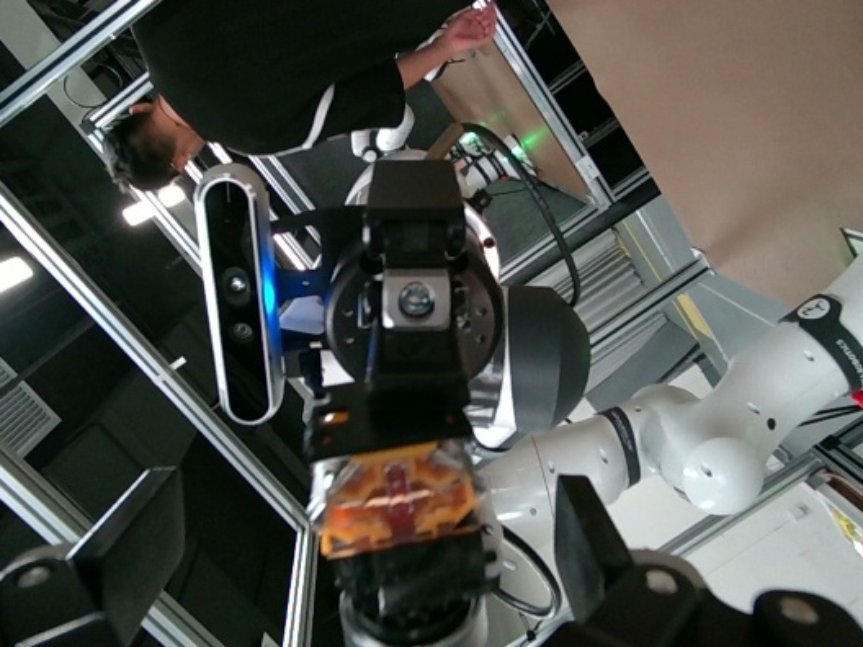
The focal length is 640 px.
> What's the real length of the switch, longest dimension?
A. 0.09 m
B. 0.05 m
B.
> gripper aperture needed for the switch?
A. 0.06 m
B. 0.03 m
B.
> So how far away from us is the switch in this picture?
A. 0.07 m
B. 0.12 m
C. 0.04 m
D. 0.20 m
D.
